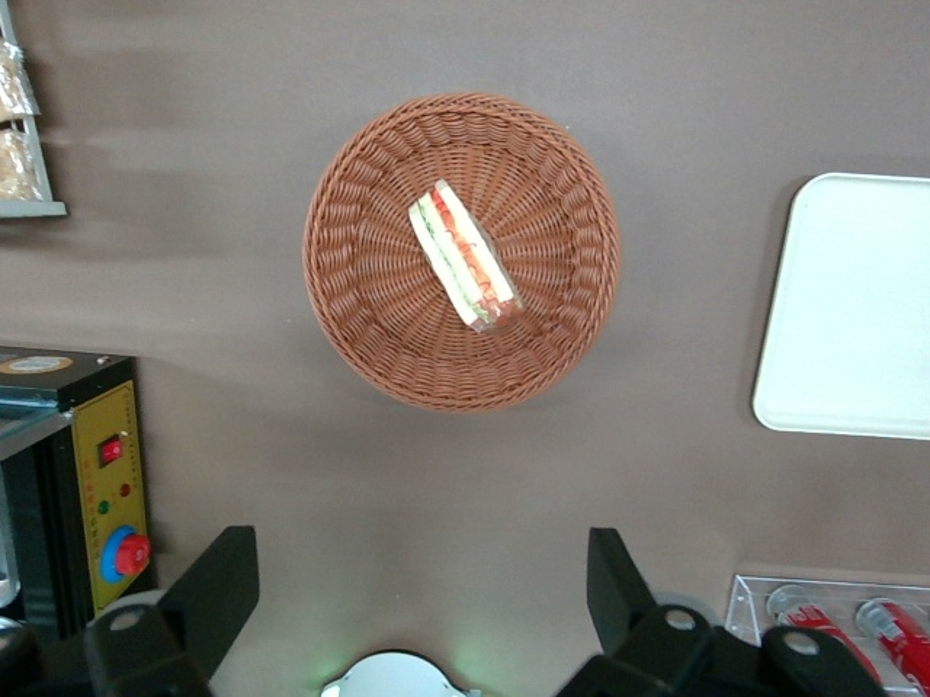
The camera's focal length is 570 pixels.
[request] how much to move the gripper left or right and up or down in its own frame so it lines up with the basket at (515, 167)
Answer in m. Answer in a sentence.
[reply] The gripper should go 0.058 metres right and 0.167 metres up.
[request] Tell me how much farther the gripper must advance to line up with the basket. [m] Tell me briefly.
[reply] About 0.407 metres.
